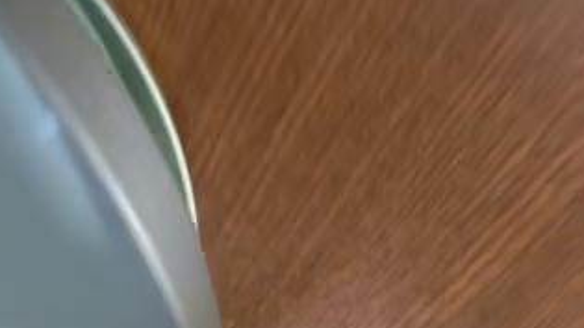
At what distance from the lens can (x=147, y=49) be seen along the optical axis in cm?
13.7

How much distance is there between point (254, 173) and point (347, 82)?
0.106ft

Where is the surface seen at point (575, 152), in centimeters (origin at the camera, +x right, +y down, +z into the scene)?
(6.0, -0.2, 13.7)

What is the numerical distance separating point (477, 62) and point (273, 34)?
0.043 meters

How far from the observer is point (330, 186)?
0.485 feet

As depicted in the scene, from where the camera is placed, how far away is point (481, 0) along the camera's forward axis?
0.409ft

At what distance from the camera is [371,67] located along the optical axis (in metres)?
0.133

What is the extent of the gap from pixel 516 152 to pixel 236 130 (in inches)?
2.46

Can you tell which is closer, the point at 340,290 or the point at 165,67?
the point at 165,67

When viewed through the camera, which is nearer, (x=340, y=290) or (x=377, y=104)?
(x=377, y=104)

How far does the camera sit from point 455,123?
0.449ft

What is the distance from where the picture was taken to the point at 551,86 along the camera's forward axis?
131mm

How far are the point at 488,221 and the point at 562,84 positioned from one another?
0.035 metres

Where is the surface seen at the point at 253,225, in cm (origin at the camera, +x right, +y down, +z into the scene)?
(-1.0, 1.6, 15.6)

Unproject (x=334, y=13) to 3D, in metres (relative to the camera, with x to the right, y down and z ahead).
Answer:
(0.009, -0.032, 0.129)

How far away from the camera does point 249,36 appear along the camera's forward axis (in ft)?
0.435

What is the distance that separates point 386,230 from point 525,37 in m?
0.054

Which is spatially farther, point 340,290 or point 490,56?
point 340,290

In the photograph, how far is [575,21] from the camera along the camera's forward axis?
125 mm

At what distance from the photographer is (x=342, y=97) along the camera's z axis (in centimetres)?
13.7
